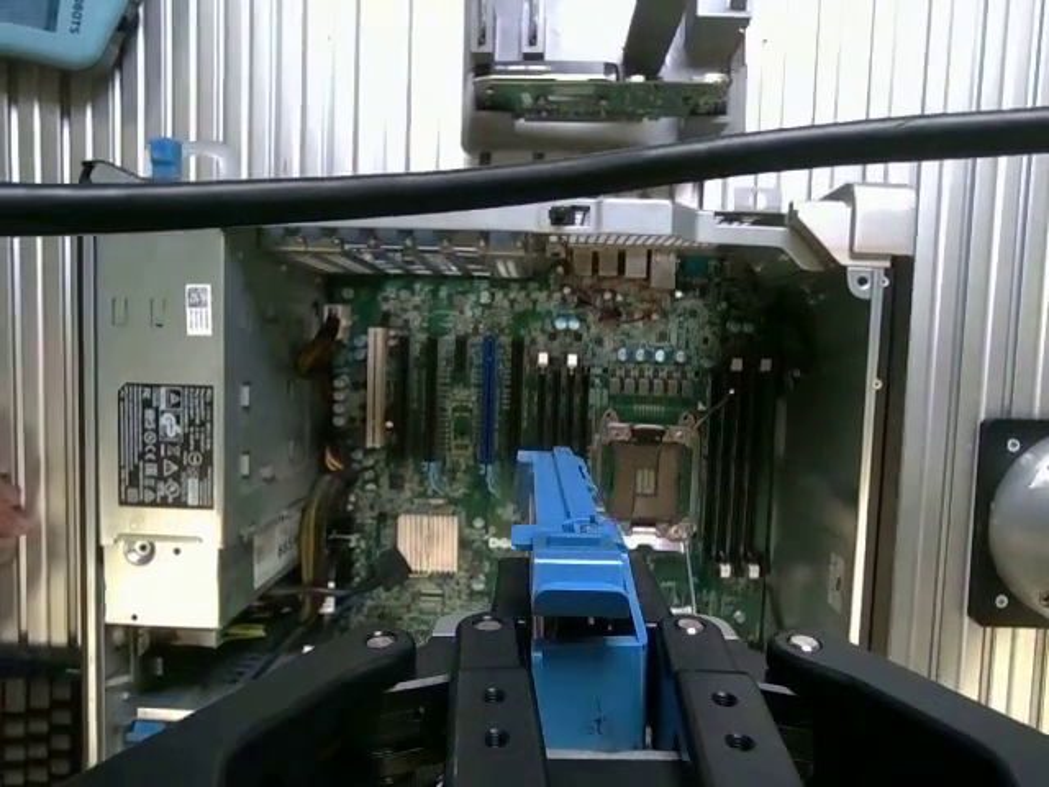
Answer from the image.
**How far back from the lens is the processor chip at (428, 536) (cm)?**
48 centimeters

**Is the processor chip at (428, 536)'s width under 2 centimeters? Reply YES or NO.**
NO

